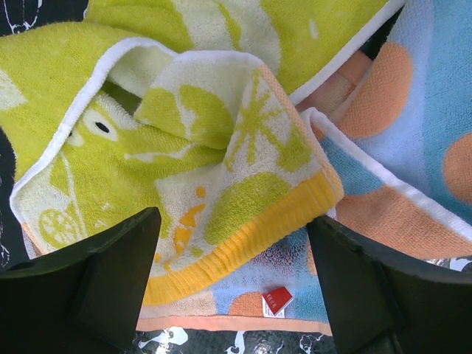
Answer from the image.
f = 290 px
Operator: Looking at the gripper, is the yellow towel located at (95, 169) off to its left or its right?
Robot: I'd say left.
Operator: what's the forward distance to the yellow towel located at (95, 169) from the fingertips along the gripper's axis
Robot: Roughly 6.1 cm.
